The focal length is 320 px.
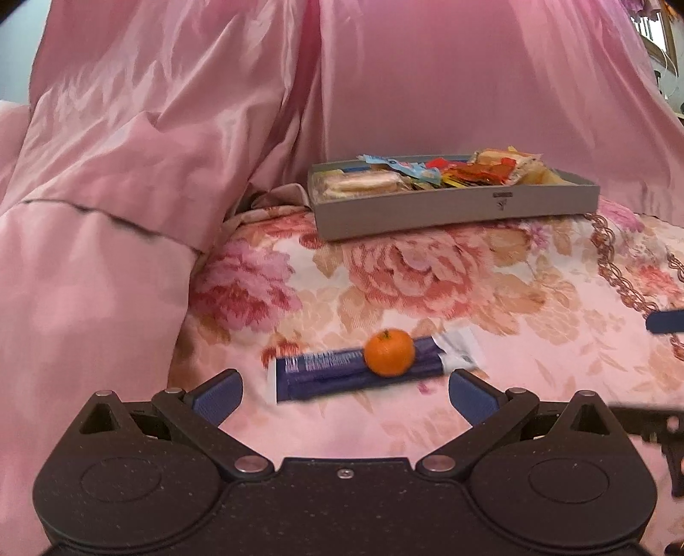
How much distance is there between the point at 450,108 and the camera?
486 millimetres

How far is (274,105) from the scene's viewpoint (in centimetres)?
39.7

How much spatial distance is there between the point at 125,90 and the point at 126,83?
0.02 metres

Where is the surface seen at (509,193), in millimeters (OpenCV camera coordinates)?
(161, -100, 274)

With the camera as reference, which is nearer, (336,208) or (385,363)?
(385,363)

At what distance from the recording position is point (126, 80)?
0.36m

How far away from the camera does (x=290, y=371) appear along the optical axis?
0.790ft

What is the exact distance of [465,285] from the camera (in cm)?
29.8

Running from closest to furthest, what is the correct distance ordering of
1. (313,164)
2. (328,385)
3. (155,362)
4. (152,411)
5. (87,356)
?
(152,411) → (87,356) → (155,362) → (328,385) → (313,164)

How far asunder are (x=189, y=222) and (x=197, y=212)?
1.3cm

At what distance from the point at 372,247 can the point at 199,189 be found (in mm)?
169

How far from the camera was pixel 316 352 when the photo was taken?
0.26m

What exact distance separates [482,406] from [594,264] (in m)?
0.34

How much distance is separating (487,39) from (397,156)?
34.3 cm

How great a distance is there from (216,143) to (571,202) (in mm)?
407

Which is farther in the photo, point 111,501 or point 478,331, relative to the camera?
point 478,331

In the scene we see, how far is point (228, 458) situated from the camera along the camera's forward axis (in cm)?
5.9

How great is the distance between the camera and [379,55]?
39.6 cm

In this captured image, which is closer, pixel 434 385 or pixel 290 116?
pixel 434 385

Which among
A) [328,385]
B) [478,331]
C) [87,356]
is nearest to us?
[87,356]

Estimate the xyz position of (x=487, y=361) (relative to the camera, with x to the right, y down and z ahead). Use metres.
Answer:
(0.114, 0.054, 0.237)

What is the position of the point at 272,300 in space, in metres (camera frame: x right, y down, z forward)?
(-0.066, 0.005, 0.287)

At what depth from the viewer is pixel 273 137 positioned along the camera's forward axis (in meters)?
0.41
